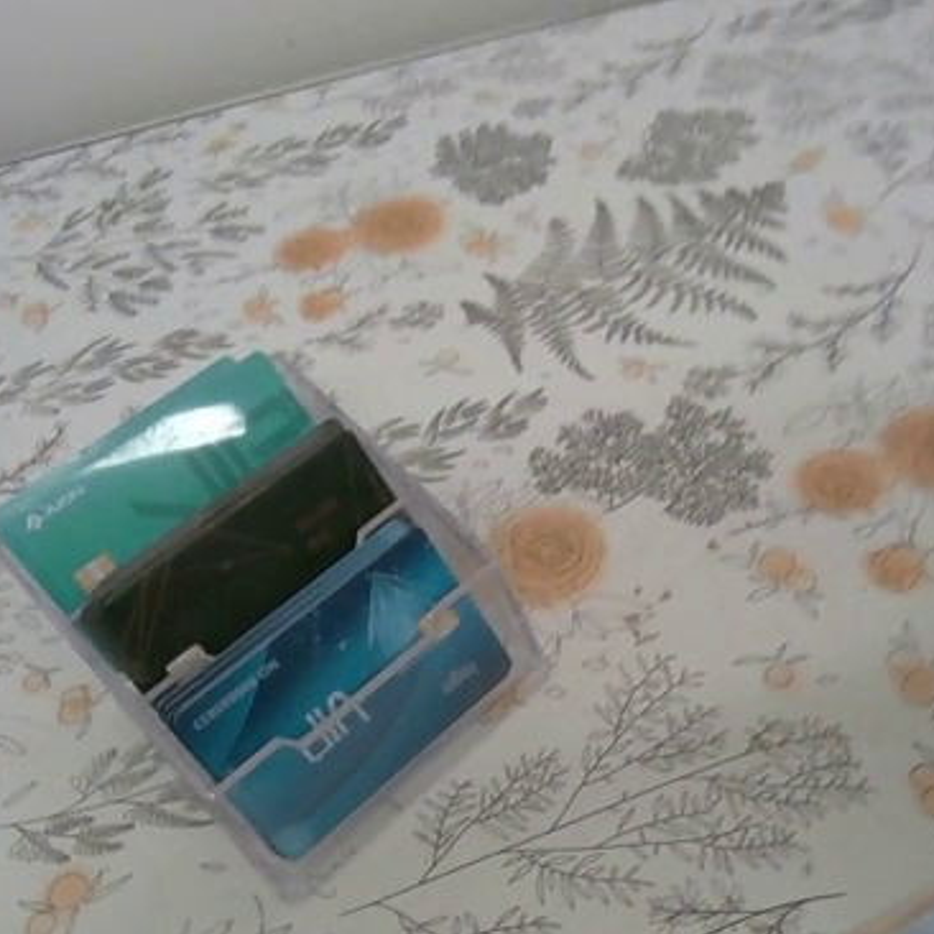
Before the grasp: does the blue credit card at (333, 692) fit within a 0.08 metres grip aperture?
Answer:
Yes.
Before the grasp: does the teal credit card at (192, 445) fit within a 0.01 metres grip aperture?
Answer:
No.
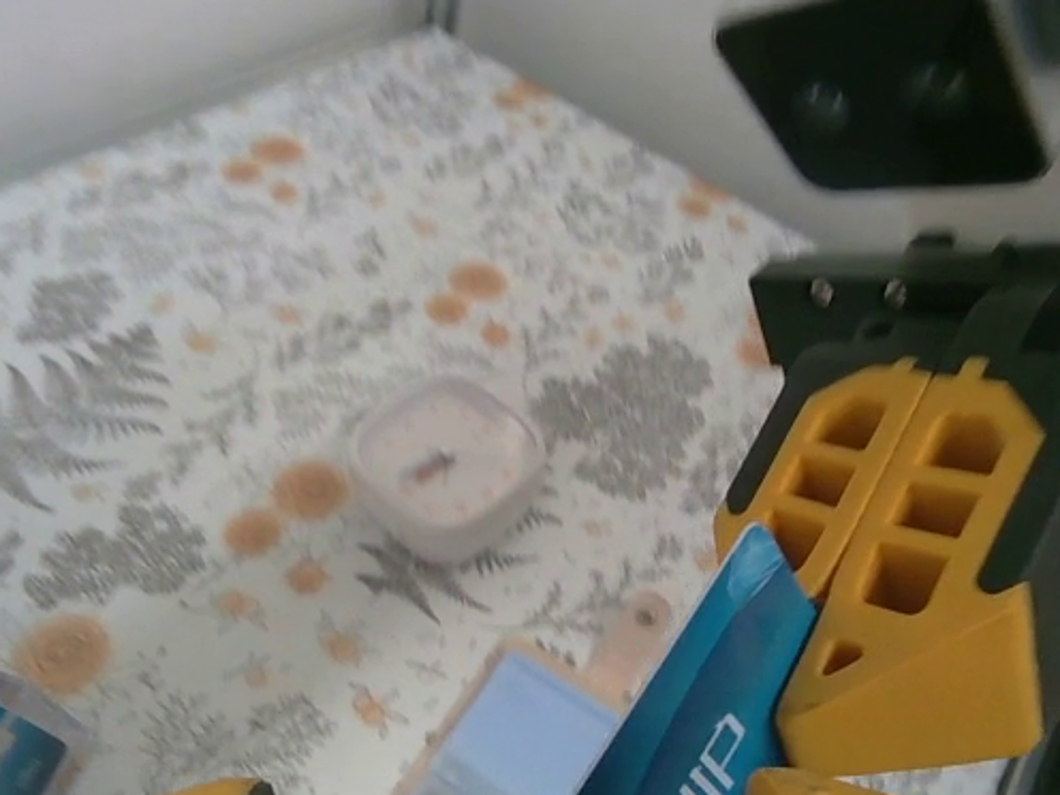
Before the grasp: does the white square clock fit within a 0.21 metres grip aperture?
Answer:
Yes.
